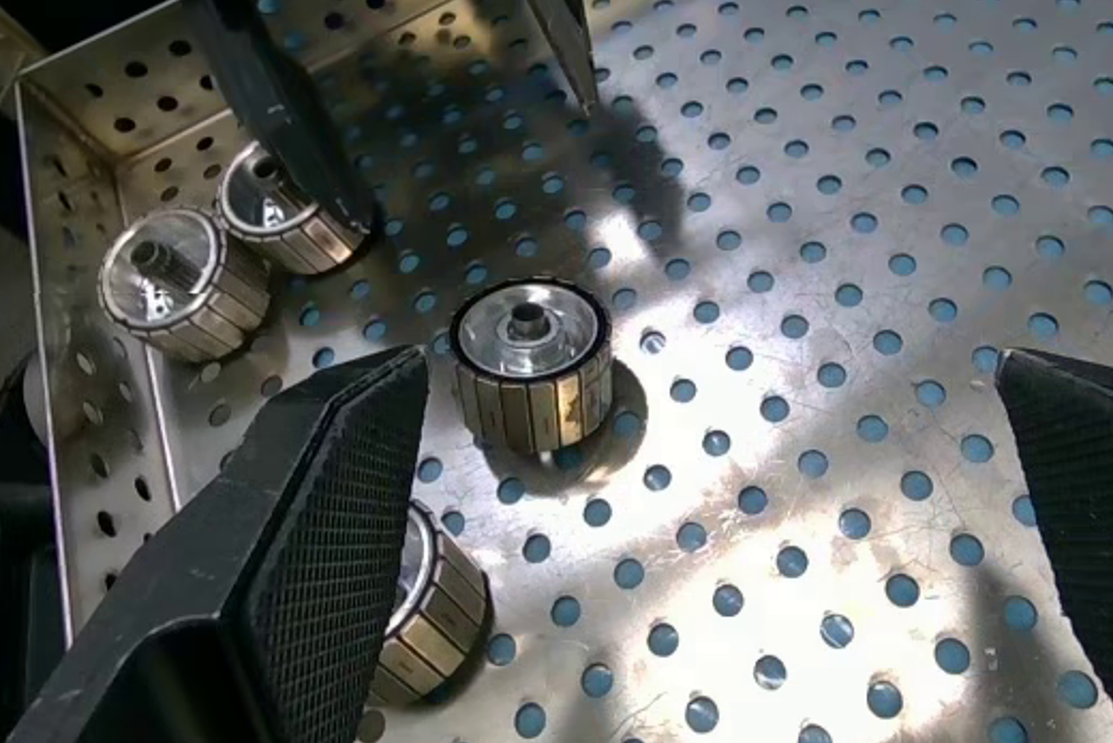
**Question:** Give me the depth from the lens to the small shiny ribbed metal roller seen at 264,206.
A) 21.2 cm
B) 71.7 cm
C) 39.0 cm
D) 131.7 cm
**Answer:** A)

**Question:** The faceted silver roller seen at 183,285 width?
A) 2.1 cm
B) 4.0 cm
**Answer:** B)

